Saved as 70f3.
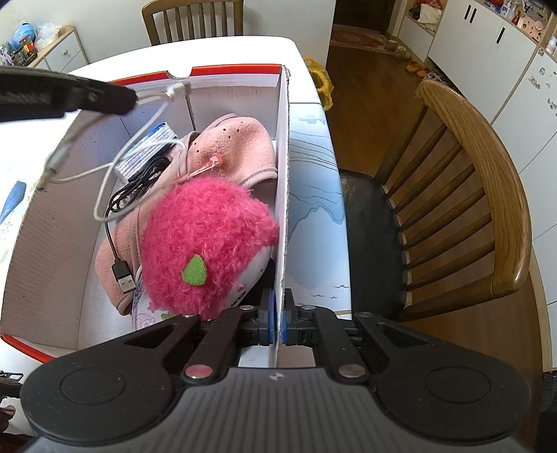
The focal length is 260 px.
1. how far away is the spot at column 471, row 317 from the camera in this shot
~0.883 m
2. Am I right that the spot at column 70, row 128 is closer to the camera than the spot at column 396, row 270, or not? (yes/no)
yes
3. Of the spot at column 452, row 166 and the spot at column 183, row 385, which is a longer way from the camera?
the spot at column 452, row 166
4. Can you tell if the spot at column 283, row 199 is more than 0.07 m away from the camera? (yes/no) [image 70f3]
yes
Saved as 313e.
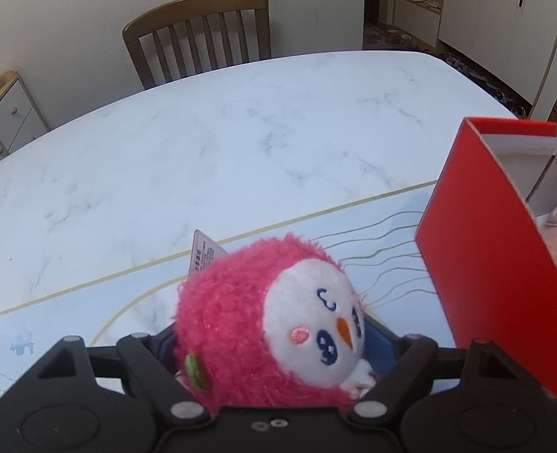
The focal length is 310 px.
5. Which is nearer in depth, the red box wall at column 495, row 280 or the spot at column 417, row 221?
the red box wall at column 495, row 280
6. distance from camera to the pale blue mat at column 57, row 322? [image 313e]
~0.197 m
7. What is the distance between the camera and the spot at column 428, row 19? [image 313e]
~1.926 m
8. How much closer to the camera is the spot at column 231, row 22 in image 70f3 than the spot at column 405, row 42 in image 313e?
1.263 m
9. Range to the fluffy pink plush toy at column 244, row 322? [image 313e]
~0.104 m
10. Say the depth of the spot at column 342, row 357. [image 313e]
~0.107 m
